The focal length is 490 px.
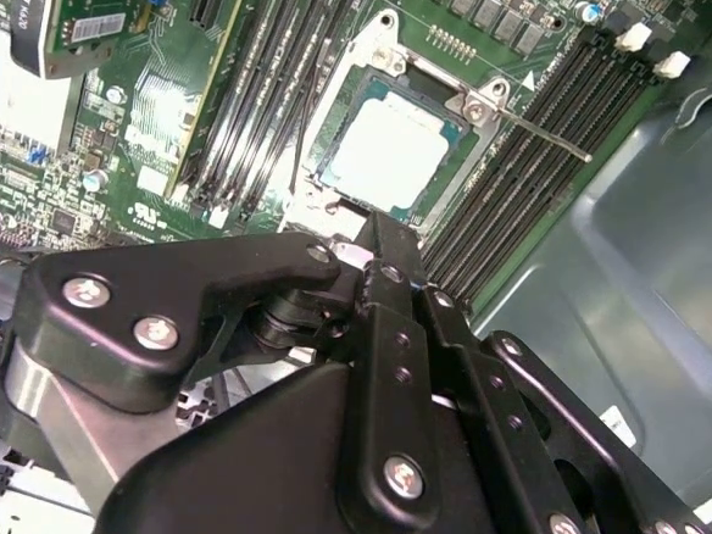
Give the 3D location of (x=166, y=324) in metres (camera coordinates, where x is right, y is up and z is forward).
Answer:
(-0.028, -0.009, 0.072)

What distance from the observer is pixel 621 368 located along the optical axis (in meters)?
0.171

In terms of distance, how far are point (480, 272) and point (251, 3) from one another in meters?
0.166

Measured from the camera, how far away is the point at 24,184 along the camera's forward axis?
0.795ft

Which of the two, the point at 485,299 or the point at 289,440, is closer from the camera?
the point at 289,440

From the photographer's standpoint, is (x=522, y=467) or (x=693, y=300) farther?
(x=693, y=300)

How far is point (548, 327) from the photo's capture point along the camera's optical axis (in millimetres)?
218

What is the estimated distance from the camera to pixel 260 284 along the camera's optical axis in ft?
0.321

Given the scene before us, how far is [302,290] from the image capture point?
0.108 meters

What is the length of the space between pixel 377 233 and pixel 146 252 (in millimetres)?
81

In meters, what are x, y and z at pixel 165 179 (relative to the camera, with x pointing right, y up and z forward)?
(-0.095, 0.043, 0.239)

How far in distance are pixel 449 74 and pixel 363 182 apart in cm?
6.0

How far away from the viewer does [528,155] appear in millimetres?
223

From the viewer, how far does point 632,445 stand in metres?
0.154

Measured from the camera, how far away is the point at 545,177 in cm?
22.8
